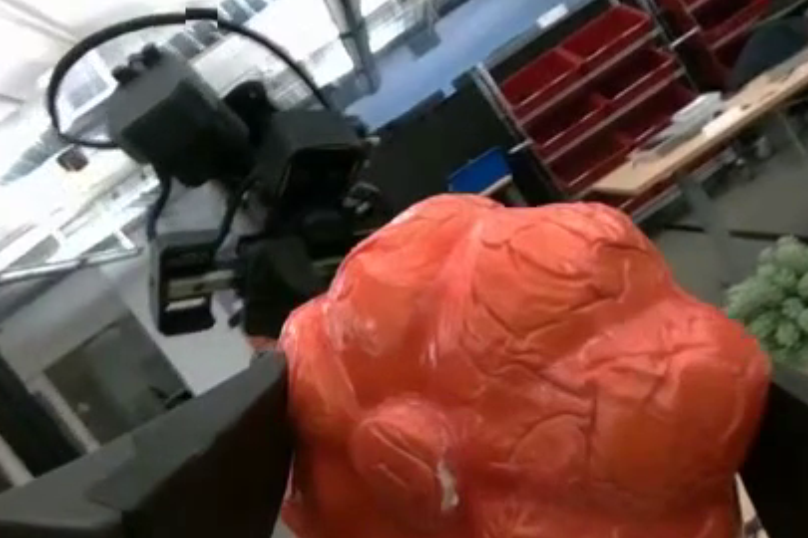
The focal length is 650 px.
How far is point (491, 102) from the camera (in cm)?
444.0
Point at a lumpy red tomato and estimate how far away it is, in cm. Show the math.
Location: (521, 393)
Opposite edges: (290, 407), (765, 407)
Span in pixels = 765 - 290 = 475 px
Real span ≈ 6.5 cm
Distance from the camera = focal length × real span / span in pixels = 650 × 6.5 / 475 = 8.9 cm
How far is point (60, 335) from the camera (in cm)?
494.9
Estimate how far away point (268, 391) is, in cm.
9.0
